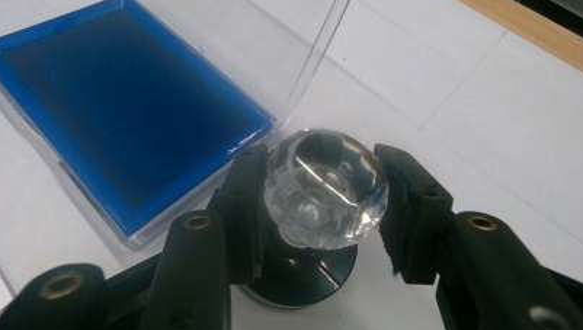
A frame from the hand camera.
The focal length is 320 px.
Q: depth of the point at (473, 82)
A: approx. 22.0 centimetres
Q: depth of the point at (420, 233)
A: approx. 7.9 centimetres
Q: depth of the point at (338, 311)
A: approx. 13.3 centimetres
Q: depth of the point at (461, 202)
A: approx. 16.9 centimetres
Q: depth of the point at (246, 319)
A: approx. 12.0 centimetres
Q: depth of the point at (41, 218)
A: approx. 13.6 centimetres
Q: Is the point at (63, 228) less than 20 centimetres from the camera?
A: yes
